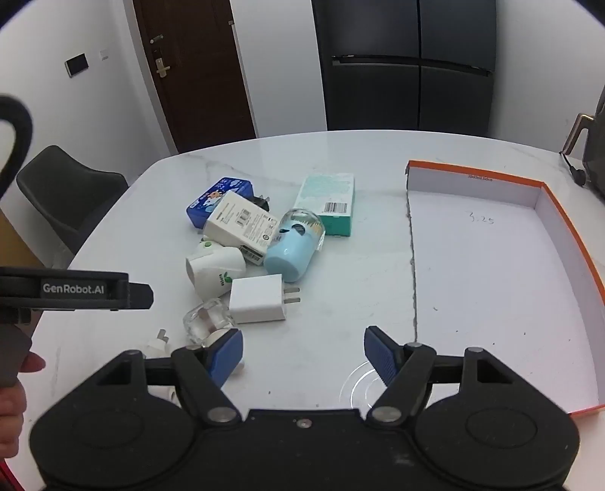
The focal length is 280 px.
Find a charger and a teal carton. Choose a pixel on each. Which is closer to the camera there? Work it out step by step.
Charger: pixel (259, 299), depth ~ 25.5 cm
Teal carton: pixel (326, 195), depth ~ 34.4 cm
Comparison: 25.5 < 34.4
Closer to the camera: charger
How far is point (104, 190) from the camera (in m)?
1.104
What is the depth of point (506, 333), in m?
0.216
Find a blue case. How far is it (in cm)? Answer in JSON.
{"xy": [198, 212], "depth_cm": 35.6}
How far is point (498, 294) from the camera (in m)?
0.246
